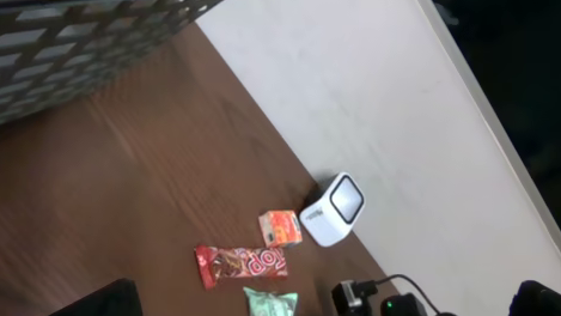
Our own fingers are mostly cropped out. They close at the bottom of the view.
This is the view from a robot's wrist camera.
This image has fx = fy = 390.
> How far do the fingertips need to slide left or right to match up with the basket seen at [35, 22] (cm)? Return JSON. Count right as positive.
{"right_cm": -12.8}
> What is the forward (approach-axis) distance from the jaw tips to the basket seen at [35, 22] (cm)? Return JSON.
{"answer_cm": 11.1}
